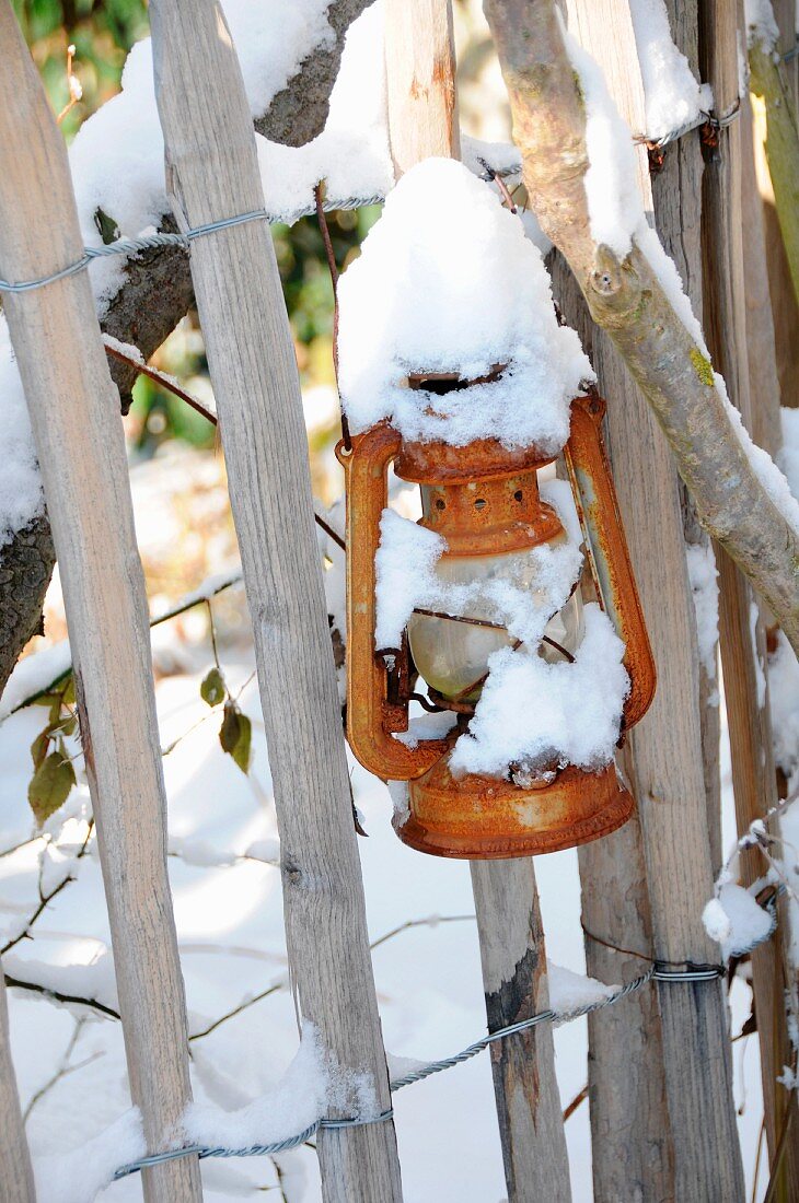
From the rusty lantern at (460, 649), how far is the snow cap on lantern at (456, 320)? -> Close to 6.1 in.
Estimate the camera's range to the snow cap on lantern at (456, 320). -> I'd say 31.6 in.
Report the depth value at the lantern glass globe. -> 33.4 in.
Figure out whether the spot at pixel (299, 38) or the rusty lantern at (460, 649) is nearer the camera. -> That would be the rusty lantern at (460, 649).
